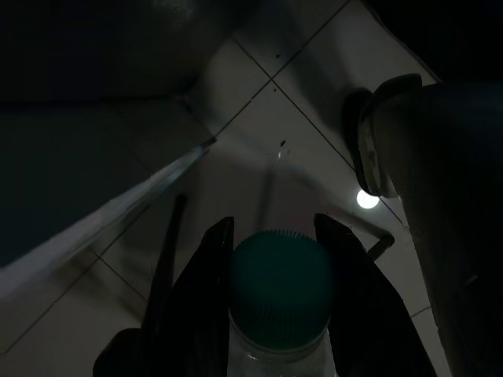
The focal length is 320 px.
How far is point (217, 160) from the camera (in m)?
0.649
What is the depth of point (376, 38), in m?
0.548
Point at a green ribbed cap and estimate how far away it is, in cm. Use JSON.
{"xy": [281, 286], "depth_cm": 7.5}
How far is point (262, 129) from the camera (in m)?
0.624
